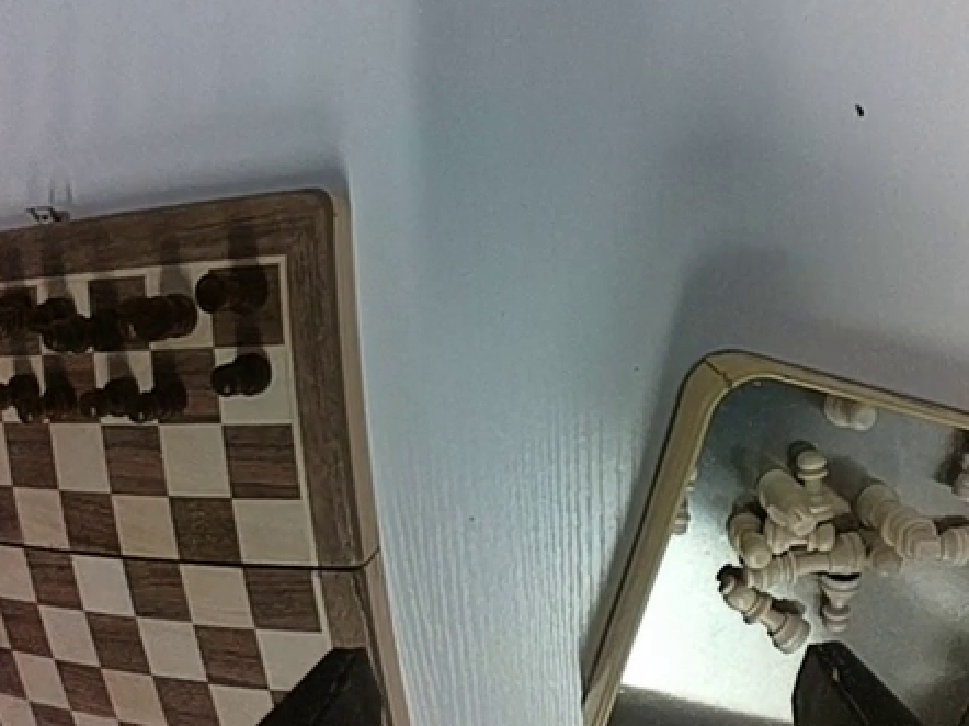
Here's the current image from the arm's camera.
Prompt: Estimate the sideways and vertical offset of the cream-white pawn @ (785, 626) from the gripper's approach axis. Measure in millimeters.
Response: Right 81 millimeters and down 152 millimeters.

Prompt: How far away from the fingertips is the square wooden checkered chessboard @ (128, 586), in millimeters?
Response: 275 millimeters.

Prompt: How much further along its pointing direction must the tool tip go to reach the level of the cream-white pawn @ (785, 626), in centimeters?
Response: 13.0 centimeters.

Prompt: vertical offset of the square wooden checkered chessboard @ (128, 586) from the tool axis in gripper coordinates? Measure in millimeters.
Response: Down 141 millimeters.

